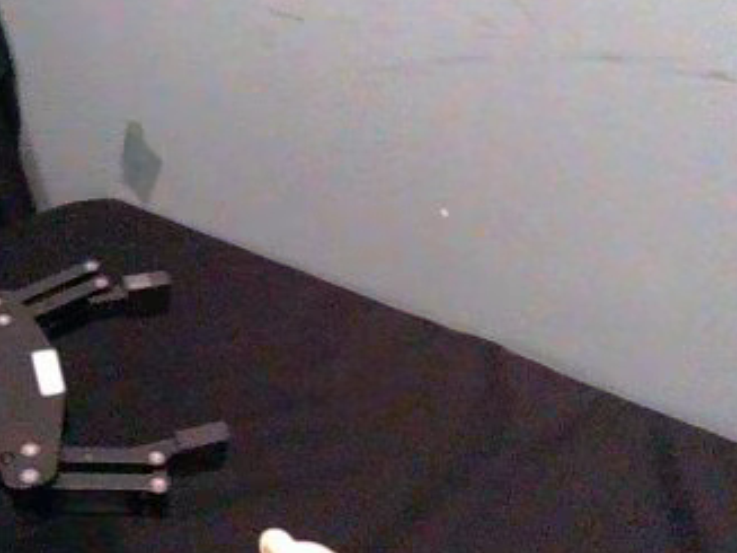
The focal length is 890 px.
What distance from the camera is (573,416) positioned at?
472mm

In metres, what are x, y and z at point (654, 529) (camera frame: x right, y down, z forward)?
(0.124, 0.111, 0.399)

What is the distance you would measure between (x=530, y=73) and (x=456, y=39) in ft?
0.154

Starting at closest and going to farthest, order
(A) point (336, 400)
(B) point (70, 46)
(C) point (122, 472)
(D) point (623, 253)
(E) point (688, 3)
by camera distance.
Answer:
(C) point (122, 472)
(E) point (688, 3)
(D) point (623, 253)
(A) point (336, 400)
(B) point (70, 46)

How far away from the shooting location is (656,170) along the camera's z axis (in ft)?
1.421

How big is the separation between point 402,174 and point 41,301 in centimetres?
26.8

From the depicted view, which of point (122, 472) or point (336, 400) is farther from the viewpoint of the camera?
point (336, 400)

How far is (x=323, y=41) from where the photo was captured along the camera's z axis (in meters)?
0.546

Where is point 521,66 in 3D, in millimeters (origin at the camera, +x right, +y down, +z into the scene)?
(75, -105, 460)

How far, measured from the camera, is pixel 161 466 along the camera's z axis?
11.38 inches

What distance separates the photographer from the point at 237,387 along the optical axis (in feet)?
1.703

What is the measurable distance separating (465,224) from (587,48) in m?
0.130

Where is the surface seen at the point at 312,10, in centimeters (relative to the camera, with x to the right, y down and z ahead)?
(-3.5, -16.1, 54.3)

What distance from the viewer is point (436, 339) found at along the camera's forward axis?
54.7 centimetres

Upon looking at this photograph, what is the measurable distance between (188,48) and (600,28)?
1.064ft

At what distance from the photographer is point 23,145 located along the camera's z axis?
35.33 inches

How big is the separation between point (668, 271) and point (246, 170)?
31.8cm

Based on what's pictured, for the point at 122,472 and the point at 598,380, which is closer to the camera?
the point at 122,472

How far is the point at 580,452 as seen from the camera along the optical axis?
0.447 meters

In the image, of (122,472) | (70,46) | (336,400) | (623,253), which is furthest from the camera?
(70,46)

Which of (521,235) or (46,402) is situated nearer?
(46,402)

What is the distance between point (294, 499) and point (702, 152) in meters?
0.247

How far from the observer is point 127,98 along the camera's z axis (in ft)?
2.375
